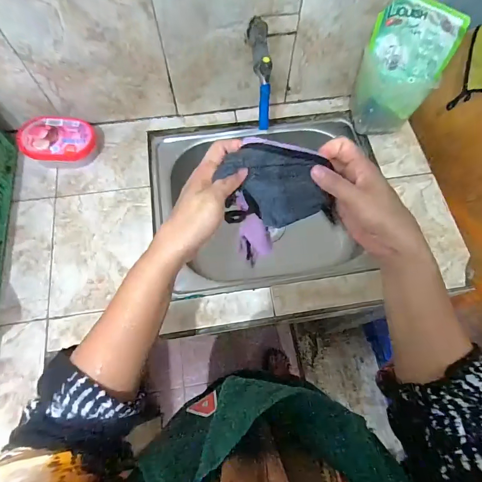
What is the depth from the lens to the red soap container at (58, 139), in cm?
68.9
